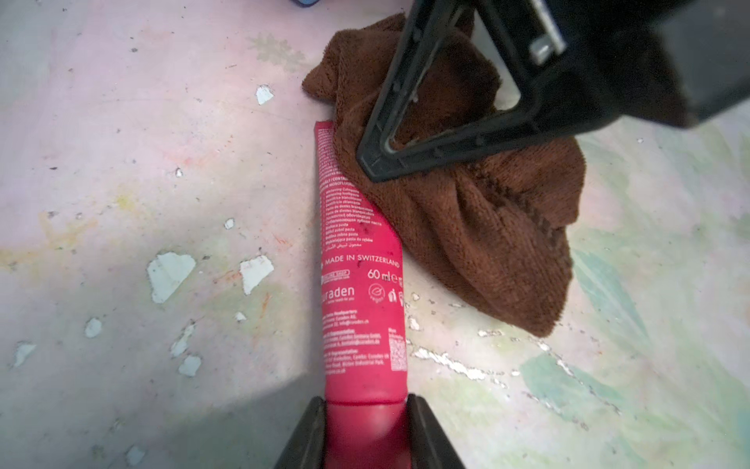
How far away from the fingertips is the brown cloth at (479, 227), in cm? Approx. 7.1 cm
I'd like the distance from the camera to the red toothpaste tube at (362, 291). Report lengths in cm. Approx. 9.5 cm
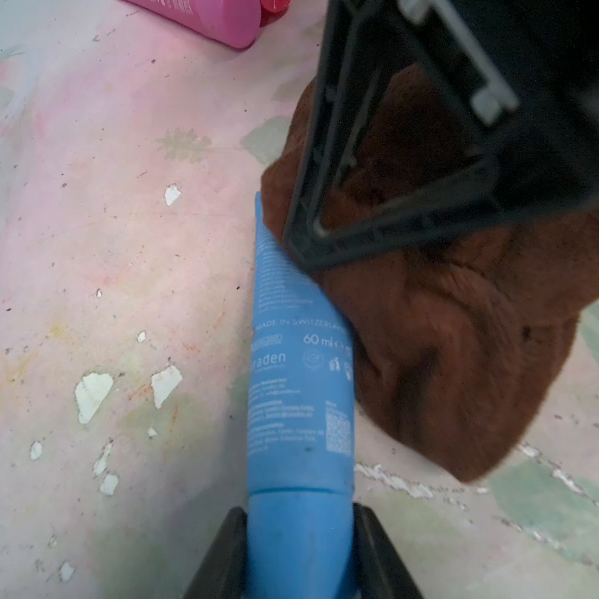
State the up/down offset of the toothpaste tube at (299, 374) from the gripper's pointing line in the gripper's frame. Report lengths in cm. Up by 3.5 cm
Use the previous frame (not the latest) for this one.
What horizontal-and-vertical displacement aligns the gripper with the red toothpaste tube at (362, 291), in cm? Left by 0.2 cm, up by 3.2 cm
